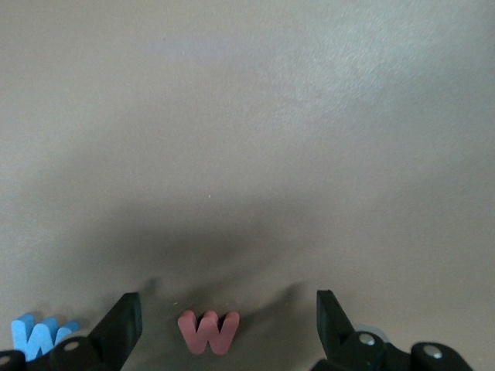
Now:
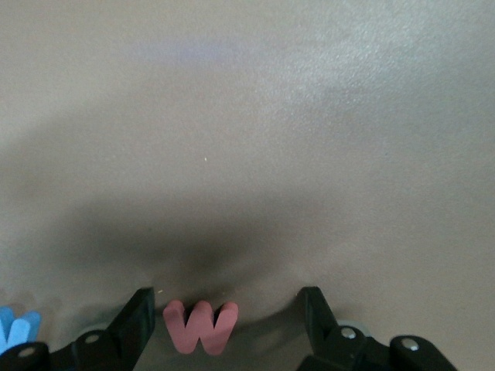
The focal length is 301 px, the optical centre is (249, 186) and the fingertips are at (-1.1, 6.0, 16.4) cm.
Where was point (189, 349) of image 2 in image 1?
[200, 350]
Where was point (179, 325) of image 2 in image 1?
[192, 331]
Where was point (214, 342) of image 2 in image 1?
[220, 344]
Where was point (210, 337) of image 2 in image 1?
[217, 340]
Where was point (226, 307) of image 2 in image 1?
[229, 315]
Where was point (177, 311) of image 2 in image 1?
[189, 319]
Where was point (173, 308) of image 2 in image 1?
[186, 317]
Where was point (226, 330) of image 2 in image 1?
[230, 334]
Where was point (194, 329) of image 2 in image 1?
[203, 334]
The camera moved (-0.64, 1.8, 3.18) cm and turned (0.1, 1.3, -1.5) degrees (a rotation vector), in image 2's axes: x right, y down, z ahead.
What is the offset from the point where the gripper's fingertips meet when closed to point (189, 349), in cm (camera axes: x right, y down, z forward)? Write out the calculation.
Match in image 1: (200, 350)
Lens distortion: small
Without the rotation = (200, 350) rotated by (-0.1, -1.3, 1.5) degrees = (189, 350)
Disparity in y = 350 − 349 = 1 px, too small to triangulate
Depth by eye ≈ 14.5 cm
Right of the camera = (x − centre x) × depth ÷ focal length = (189 − 249) × 14.5 ÷ 301 = -2.9 cm
Down from the camera = (y − centre y) × depth ÷ focal length = (349 − 186) × 14.5 ÷ 301 = 7.9 cm
From the fingertips = (right, down, depth) − fingertips = (-2.9, 7.9, 14.5) − (-1.1, 6.0, 16.4) = (-1.8, 1.9, -1.9) cm
Between the fingers? maybe
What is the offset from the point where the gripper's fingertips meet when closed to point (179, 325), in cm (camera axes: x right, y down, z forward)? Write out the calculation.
Match in image 1: (192, 331)
Lens distortion: small
Without the rotation = (192, 331) rotated by (-0.1, -1.3, 1.5) degrees = (181, 331)
Disparity in y = 331 − 325 = 6 px, too small to triangulate
Depth by eye ≈ 14.4 cm
Right of the camera = (x − centre x) × depth ÷ focal length = (179 − 249) × 14.4 ÷ 301 = -3.3 cm
Down from the camera = (y − centre y) × depth ÷ focal length = (325 − 186) × 14.4 ÷ 301 = 6.6 cm
From the fingertips = (right, down, depth) − fingertips = (-3.3, 6.6, 14.4) − (-1.1, 6.0, 16.4) = (-2.2, 0.6, -2.0) cm
Between the fingers? maybe
